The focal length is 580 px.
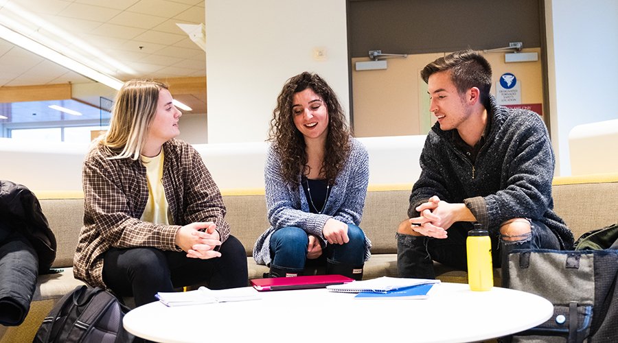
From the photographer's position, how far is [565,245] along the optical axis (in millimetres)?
2098

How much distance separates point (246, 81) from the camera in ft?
17.7

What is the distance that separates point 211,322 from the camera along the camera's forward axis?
118cm

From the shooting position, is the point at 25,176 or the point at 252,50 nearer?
the point at 25,176

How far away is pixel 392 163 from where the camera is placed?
318 cm

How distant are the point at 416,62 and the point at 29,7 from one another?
453 cm

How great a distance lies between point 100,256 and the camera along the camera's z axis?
2.10 m

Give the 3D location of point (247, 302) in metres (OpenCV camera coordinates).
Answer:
(-0.15, 0.33, 1.46)

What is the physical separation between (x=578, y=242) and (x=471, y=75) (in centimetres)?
73

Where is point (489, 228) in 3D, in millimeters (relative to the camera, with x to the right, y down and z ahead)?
(619, 197, 1997)

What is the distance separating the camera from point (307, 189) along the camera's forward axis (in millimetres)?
2537

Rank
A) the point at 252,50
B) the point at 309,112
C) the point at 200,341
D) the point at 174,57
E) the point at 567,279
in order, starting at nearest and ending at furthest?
the point at 200,341, the point at 567,279, the point at 309,112, the point at 252,50, the point at 174,57

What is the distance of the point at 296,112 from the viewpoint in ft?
8.45

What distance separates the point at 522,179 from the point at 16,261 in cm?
178

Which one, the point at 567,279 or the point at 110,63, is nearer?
the point at 567,279

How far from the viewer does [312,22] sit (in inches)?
211

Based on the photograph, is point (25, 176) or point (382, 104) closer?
point (25, 176)

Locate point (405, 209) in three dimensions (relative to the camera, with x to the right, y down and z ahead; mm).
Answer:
(470, 186, 2836)

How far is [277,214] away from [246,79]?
3195 mm

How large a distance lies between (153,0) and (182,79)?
404 centimetres

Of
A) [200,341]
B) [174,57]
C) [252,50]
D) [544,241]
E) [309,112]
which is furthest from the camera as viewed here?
[174,57]

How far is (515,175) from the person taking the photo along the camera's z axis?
203 centimetres

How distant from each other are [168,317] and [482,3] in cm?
509
